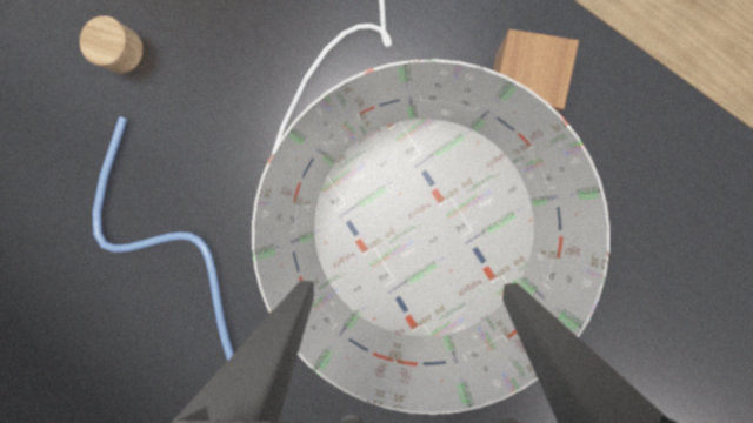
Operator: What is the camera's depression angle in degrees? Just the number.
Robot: 84
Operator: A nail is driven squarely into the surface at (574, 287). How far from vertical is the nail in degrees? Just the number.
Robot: 87
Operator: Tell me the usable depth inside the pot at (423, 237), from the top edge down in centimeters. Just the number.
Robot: 11
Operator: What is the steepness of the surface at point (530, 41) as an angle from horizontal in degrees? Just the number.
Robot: 0
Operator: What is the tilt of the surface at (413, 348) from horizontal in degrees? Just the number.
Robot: 83
